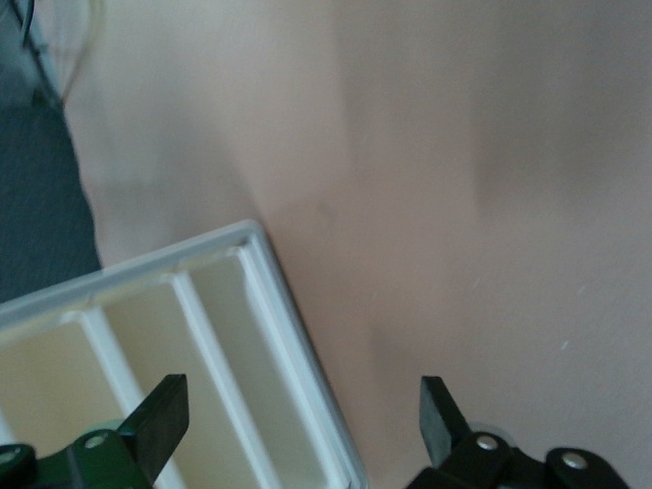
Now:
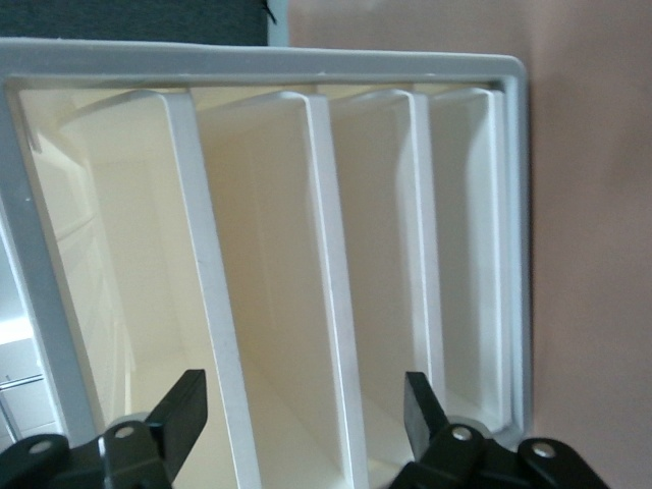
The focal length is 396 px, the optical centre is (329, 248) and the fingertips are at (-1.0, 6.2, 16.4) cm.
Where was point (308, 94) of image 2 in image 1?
[84, 308]
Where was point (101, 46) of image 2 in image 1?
out of view
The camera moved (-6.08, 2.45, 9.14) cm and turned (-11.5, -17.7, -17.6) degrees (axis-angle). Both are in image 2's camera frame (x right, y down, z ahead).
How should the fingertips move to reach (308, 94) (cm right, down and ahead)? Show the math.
Match in image 1: (84, 308)
Lens distortion: small
With the camera's turn undone = (84, 308) rotated by (11.5, 17.7, 17.6) degrees = (233, 176)
Disparity in y = 176 - 94 = 82 px
Pixels from centre = 176 - 248 = -72 px
Depth = (focal length * move down - pixels from centre * move ahead) / disparity = (396 * 2.45 - (-72) * 9.14) / 82 = (970.2 - (-658.08)) / 82 = 1628.28 / 82 = 19.9 cm
Right of the camera = (x - centre x) * depth / focal length = (308 - 329) * 19.9 / 396 = -1.1 cm
Down from the camera = (y - centre y) * depth / focal length = (94 - 248) * 19.9 / 396 = -7.7 cm
From the fingertips = (right, down, depth) - fingertips = (-1.1, -7.7, 19.9) - (-1.0, 6.2, 16.4) = (-0.1, -13.9, 3.5) cm
If I closed now, would that point be between the fingertips? no
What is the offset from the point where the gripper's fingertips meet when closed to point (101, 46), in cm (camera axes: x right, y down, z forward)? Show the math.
Match in image 1: out of view, so can't triangulate
Depth by eye: about 15.0 cm
Right of the camera: about -8.7 cm
Down from the camera: about -7.8 cm
From the fingertips = (right, down, depth) - fingertips = (-8.7, -7.8, 15.0) - (-1.0, 6.2, 16.4) = (-7.7, -14.0, -1.4) cm
If I closed now, would that point be between the fingertips? no
